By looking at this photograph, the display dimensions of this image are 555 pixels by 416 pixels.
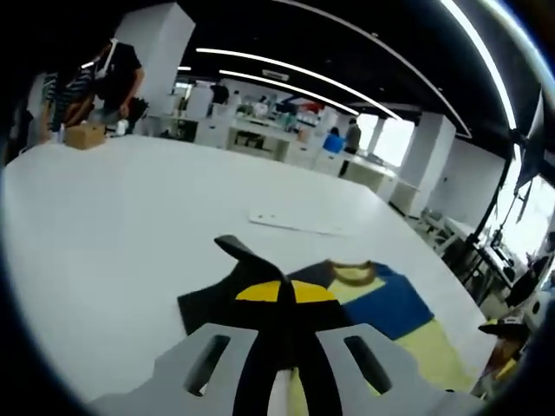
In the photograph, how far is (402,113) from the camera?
4.060 metres

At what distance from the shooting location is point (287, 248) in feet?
1.225

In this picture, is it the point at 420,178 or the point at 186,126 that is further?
the point at 420,178

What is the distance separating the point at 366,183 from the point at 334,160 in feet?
3.263

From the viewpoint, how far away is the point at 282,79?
4766mm

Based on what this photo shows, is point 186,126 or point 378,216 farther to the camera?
point 186,126

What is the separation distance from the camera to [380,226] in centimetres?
61.7

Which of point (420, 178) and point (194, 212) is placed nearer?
point (194, 212)

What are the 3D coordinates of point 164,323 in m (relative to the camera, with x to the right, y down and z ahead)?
(-0.153, 0.150, 0.158)

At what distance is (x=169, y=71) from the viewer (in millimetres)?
1882

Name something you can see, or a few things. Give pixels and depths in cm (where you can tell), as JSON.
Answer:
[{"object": "white table", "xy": [104, 225]}, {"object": "cardboard box", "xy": [84, 136]}, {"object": "flat white sheet", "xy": [290, 222], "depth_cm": 46.5}]

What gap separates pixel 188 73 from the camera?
380.4cm

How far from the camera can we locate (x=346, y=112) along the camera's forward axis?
569.2 cm

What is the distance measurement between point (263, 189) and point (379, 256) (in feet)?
1.357

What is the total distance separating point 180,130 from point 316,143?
192.9cm

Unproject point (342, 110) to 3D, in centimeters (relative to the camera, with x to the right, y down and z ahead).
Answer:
(203.8, -333.6, 566.9)

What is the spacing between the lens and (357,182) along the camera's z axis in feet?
10.548

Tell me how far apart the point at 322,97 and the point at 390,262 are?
6276 mm
